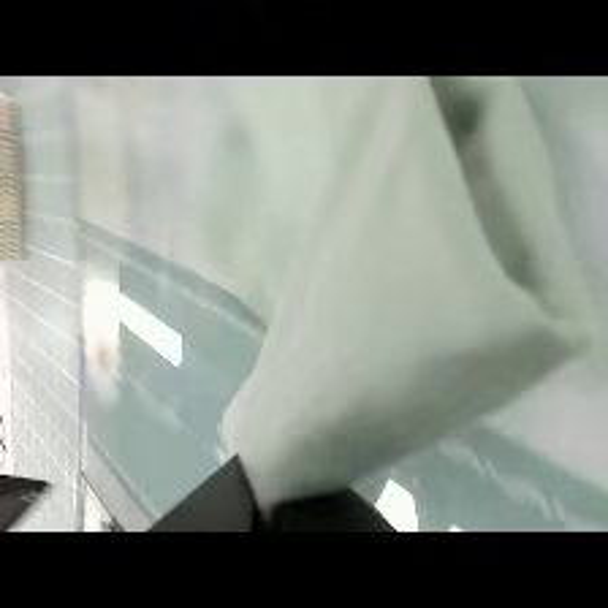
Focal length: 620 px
The spot at [82, 381] vs the spot at [191, 392]: is the first one farther from the camera?
a) Yes
b) No
a
Find how much deeper the spot at [99, 462] is than the spot at [400, 514] in this image.
a) 30.5 cm
b) 20.6 cm
c) 45.1 cm
c
If you measured straight from the spot at [99, 462] to the spot at [400, 514] with a ruler, what would you get?
a) 53.6 cm
b) 33.5 cm
c) 20.9 cm
d) 13.1 cm
a
